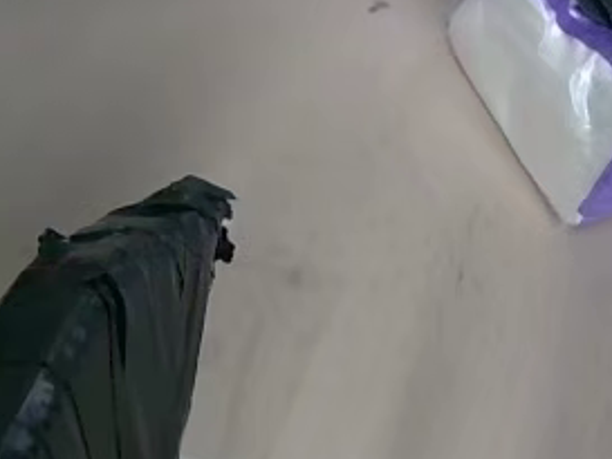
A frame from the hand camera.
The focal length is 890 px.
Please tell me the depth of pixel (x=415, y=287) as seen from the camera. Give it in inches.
Maybe 9.7 in.
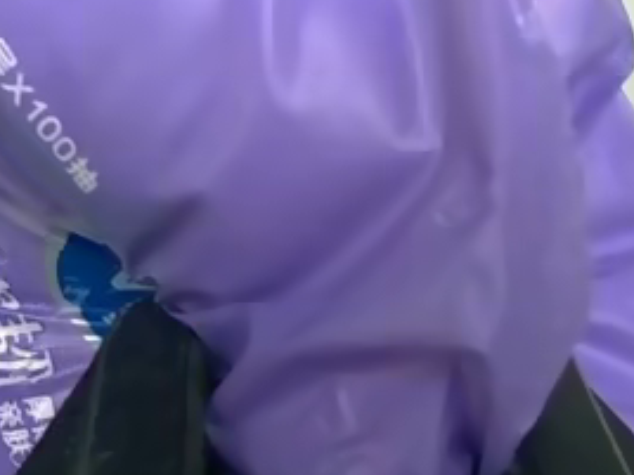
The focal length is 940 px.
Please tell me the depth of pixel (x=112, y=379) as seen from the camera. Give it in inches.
Maybe 2.8 in.
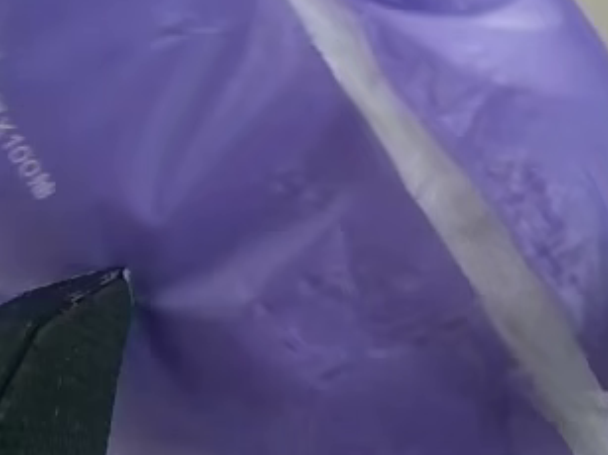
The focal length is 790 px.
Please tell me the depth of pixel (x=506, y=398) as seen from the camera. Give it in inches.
Maybe 3.7 in.
